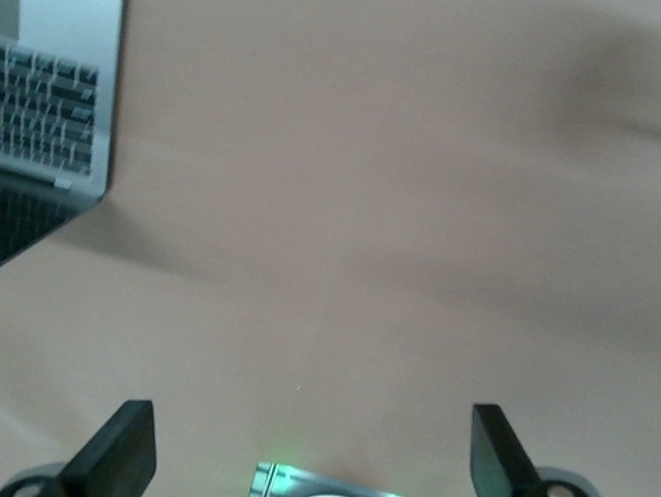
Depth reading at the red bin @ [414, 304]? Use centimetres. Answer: No red bin visible
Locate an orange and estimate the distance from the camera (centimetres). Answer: No orange in this image
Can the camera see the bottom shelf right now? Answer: No
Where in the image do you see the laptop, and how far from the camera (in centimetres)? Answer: [2, 105], 48.9 cm
